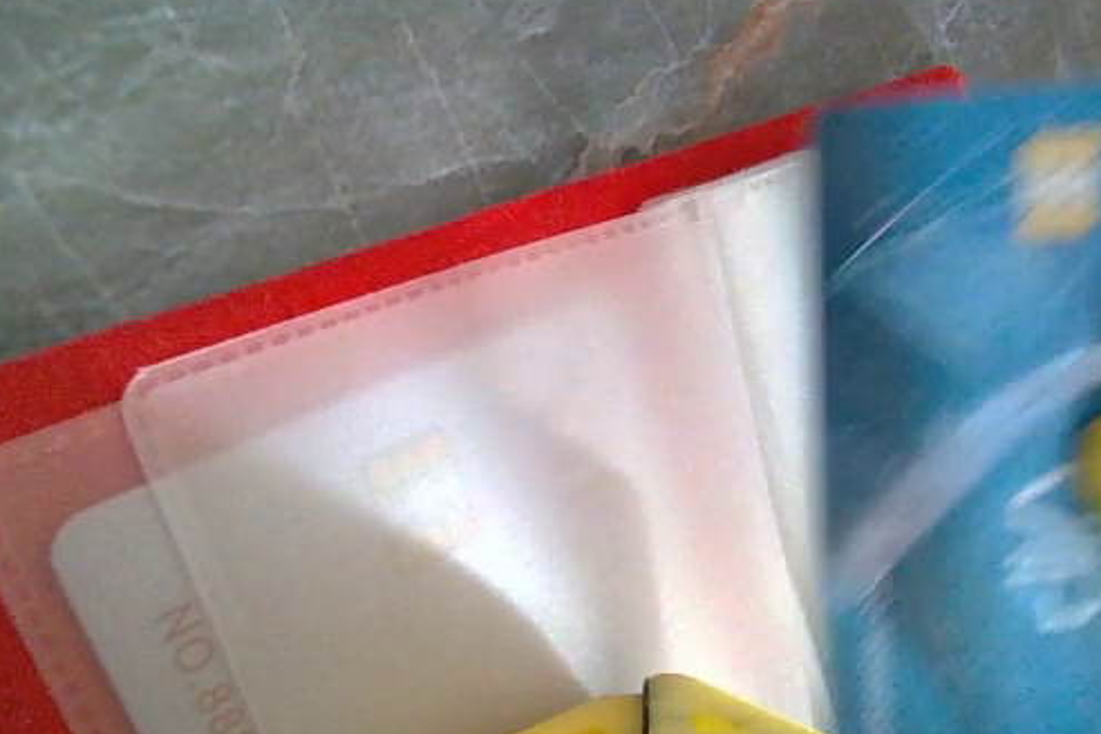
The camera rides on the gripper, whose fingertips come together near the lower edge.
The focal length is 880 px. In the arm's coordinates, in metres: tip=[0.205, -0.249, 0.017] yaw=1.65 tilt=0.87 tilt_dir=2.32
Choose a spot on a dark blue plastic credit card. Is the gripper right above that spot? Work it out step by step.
Dark blue plastic credit card: at (1052, 424)
Where the gripper would land: (607, 709)
Offset right in the picture ≈ 0.042 m
Offset up in the picture ≈ 0.032 m
Picture right, in the arm's axes = (cos(yaw), sin(yaw)) = (cos(1.65), sin(1.65)) = (-0.079, 0.997)
Picture up, in the arm's axes = (-sin(yaw), cos(yaw)) = (-0.997, -0.079)
Move = offset right × picture right + offset up × picture up = 0.042 × (-0.079, 0.997) + 0.032 × (-0.997, -0.079) = (-0.035, 0.039) m
Target = tip + move = (0.205, -0.249) + (-0.035, 0.039) = (0.170, -0.210) m
Length of the move = √((-0.035)² + 0.039²) = 0.052 m
Lined up (within 0.02 m)? 0.052 ≥ 0.02, so no
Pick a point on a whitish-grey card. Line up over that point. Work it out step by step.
Whitish-grey card: at (325, 625)
Where the gripper would land: (607, 709)
Offset right in the picture ≈ -0.035 m
Offset up in the picture ≈ 0.016 m
Picture right, in the arm's axes = (cos(yaw), sin(yaw)) = (cos(1.65), sin(1.65)) = (-0.079, 0.997)
Picture up, in the arm's axes = (-sin(yaw), cos(yaw)) = (-0.997, -0.079)
Move = offset right × picture right + offset up × picture up = -0.035 × (-0.079, 0.997) + 0.016 × (-0.997, -0.079) = (-0.013, -0.036) m
Target = tip + move = (0.205, -0.249) + (-0.013, -0.036) = (0.192, -0.285) m
Length of the move = √((-0.013)² + (-0.036)²) = 0.038 m
Lined up already (within 0.02 m)? 0.038 ≥ 0.02, so no
